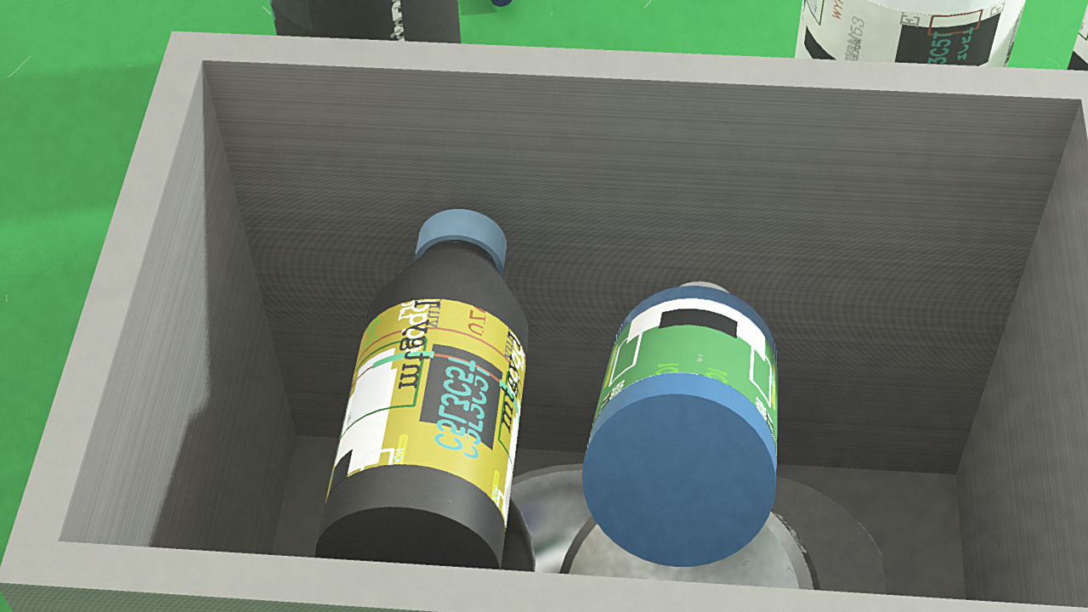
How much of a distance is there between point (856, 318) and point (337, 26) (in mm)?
267

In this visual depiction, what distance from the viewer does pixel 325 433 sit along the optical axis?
693mm

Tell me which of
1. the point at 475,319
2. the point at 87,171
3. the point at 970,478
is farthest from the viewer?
the point at 87,171

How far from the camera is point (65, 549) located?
41.6cm

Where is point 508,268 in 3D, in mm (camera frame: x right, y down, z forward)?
(-13, -14, 595)

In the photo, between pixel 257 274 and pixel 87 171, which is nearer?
pixel 257 274

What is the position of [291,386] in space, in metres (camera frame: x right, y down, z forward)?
(-0.102, 0.032, 0.667)

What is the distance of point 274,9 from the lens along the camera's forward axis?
74.1cm

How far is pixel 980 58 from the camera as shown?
0.65 metres

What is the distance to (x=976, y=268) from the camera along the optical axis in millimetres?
573

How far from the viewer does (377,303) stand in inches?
20.29

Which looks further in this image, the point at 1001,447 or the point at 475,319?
the point at 1001,447

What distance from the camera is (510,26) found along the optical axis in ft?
2.79

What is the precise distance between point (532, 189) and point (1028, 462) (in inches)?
7.47

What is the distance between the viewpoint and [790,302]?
59.7 centimetres

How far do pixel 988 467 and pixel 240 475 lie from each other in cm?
27.7

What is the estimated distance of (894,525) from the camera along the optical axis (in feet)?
2.18

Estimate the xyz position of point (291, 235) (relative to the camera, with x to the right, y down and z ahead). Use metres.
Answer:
(-0.090, -0.025, 0.590)

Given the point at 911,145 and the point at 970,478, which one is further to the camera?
the point at 970,478

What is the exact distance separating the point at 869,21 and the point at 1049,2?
0.26 m

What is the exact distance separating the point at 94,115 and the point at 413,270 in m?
0.36

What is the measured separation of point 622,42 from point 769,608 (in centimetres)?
48.8

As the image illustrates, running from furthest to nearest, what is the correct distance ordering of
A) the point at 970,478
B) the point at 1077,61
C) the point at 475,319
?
the point at 1077,61
the point at 970,478
the point at 475,319
